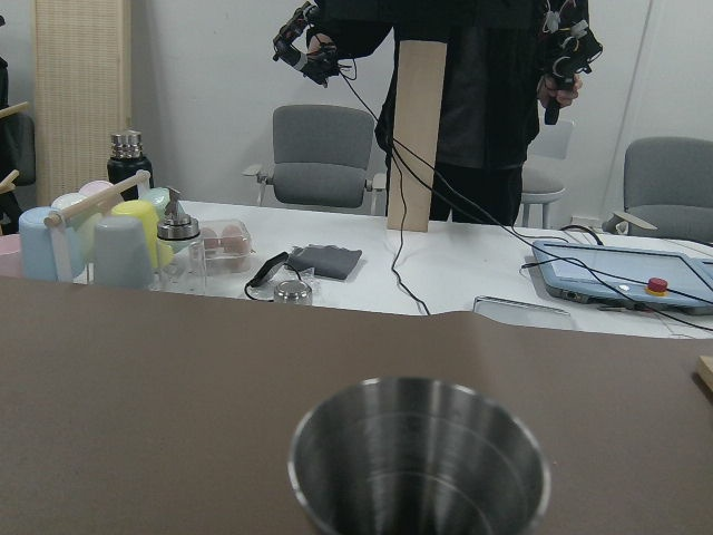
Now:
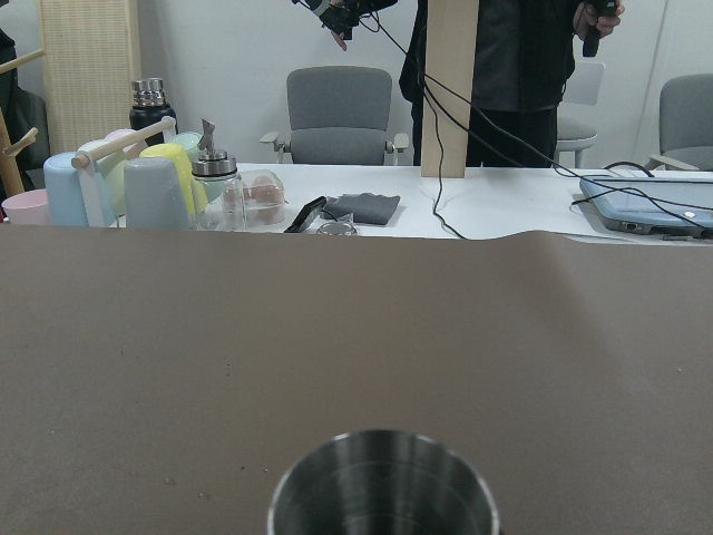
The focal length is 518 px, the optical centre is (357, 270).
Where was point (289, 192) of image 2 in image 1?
[257, 240]
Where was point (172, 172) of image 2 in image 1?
[139, 231]
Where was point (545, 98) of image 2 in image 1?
[509, 158]
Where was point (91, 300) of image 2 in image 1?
[49, 363]
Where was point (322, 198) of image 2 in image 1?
[285, 254]
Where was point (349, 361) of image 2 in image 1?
[270, 440]
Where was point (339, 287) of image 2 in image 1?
[276, 360]
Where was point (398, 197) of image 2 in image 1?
[360, 252]
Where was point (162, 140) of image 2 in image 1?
[135, 194]
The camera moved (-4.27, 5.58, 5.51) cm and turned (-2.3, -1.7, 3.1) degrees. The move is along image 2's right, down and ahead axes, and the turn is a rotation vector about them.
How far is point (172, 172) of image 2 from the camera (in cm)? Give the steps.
Match in image 1: (139, 231)
Lens distortion: small
With the camera's turn undone = (139, 231) rotated by (2.3, 1.7, -3.1) degrees = (154, 222)
Shift in y = 222 - 172 = 50 px
Pixels from centre = 222 - 270 = -48 px
Depth = (focal length × move down - pixels from centre × move ahead) / shift = (518 × 5.58 - (-48) × 5.51) / 50 = (2890.44 - (-264.48)) / 50 = 3154.92 / 50 = 63.1 cm
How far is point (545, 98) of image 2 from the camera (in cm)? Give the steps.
Match in image 1: (509, 158)
Lens distortion: small
With the camera's turn undone = (509, 158) rotated by (2.3, 1.7, -3.1) degrees = (520, 126)
Shift in y = 126 - 98 = 28 px
Pixels from centre = 126 - 270 = -144 px
Depth = (focal length × move down - pixels from centre × move ahead) / shift = (518 × 5.58 - (-144) × 5.51) / 28 = (2890.44 - (-793.44)) / 28 = 3683.88 / 28 = 131.6 cm
